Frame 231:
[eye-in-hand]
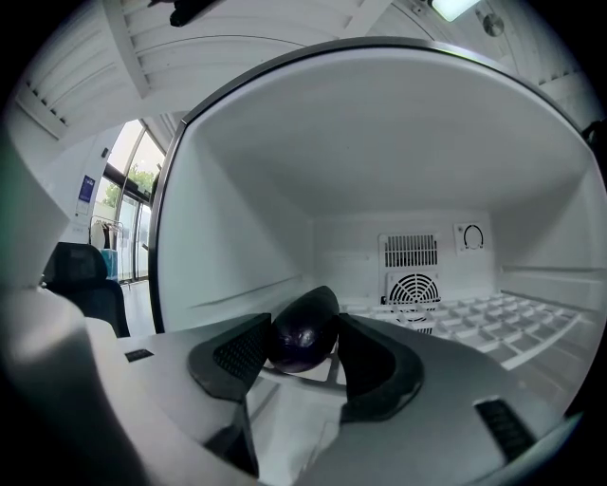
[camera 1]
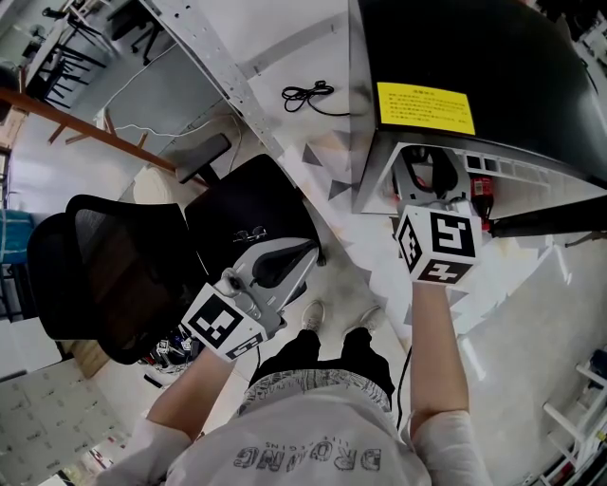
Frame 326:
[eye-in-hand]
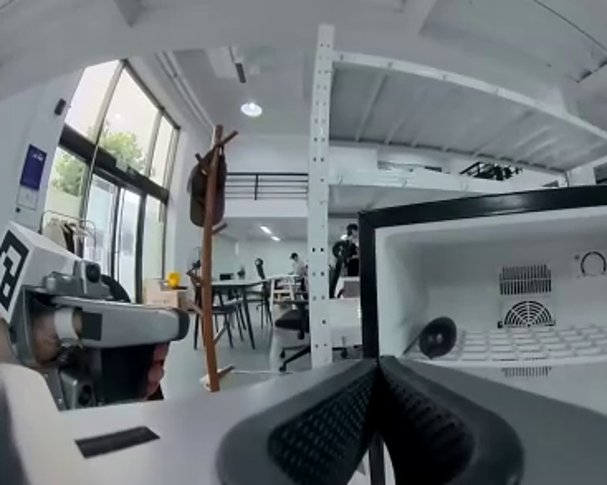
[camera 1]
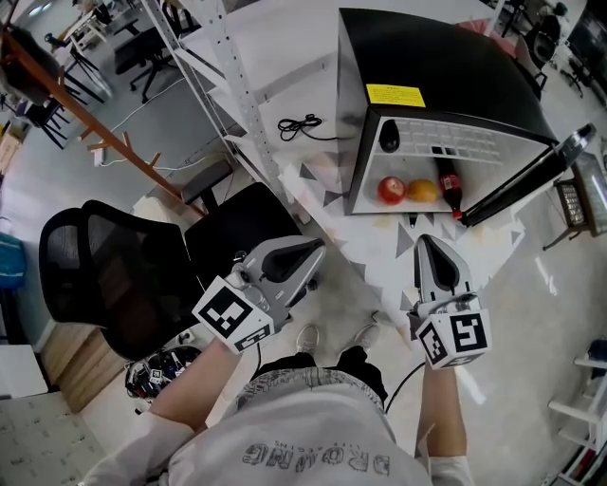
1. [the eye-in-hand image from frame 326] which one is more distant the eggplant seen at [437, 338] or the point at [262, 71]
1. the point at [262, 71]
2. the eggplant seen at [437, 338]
1.
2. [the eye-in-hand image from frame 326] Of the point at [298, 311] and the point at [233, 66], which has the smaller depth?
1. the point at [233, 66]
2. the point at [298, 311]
2.
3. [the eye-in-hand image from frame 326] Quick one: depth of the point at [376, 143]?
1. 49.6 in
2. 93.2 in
1.
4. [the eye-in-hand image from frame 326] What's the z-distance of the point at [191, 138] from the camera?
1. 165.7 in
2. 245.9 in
2.
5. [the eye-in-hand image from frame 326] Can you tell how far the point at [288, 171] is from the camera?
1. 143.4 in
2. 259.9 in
2.
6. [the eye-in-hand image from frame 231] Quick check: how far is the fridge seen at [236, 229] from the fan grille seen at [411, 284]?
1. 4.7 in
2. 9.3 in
2.
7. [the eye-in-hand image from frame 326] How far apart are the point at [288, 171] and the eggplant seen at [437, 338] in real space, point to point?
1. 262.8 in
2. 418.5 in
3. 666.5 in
1.
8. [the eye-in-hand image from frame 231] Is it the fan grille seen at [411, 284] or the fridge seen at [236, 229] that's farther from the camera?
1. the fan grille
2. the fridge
1.
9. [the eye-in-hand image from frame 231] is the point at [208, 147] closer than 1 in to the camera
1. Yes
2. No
2.
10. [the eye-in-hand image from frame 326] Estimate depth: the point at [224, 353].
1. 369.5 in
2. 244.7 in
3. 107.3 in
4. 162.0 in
3.
